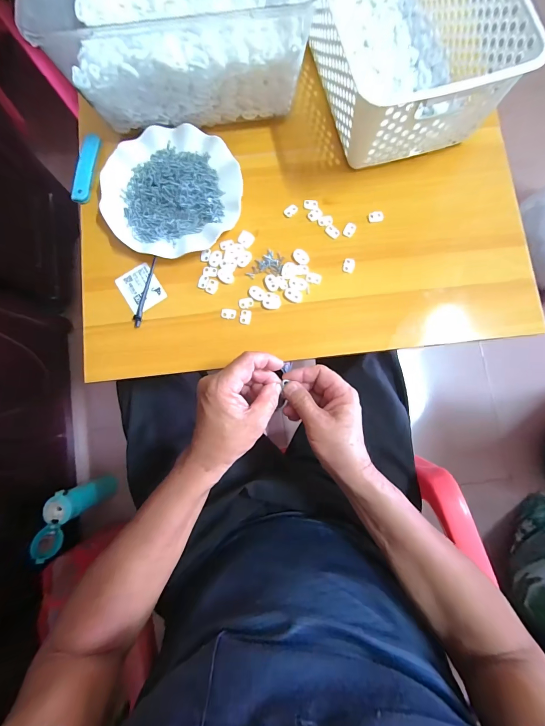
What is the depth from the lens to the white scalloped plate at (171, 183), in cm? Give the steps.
Edge pixels: (100, 191), (242, 191)
Physical size across the line of sight ≈ 19.4 cm
Size in the image = 242 - 100 = 142 px
Focal length ≈ 310 px
Depth = focal length × physical size / size in the image = 310 × 19.4 / 142 = 42.4 cm
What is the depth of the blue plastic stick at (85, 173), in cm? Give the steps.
Edge pixels: (93, 133), (78, 204)
Physical size across the line of sight ≈ 10.0 cm
Size in the image = √((93 - 78)² + (204 - 133)²) = 73 px
Depth = focal length × physical size / size in the image = 310 × 10.0 / 73 = 42.5 cm
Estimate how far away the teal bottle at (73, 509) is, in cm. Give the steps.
Edge pixels: (113, 476), (32, 562)
Physical size across the line of sight ≈ 27.5 cm
Size in the image = √((113 - 32)² + (562 - 476)²) = 118 px
Depth = focal length × physical size / size in the image = 310 × 27.5 / 118 = 72.2 cm
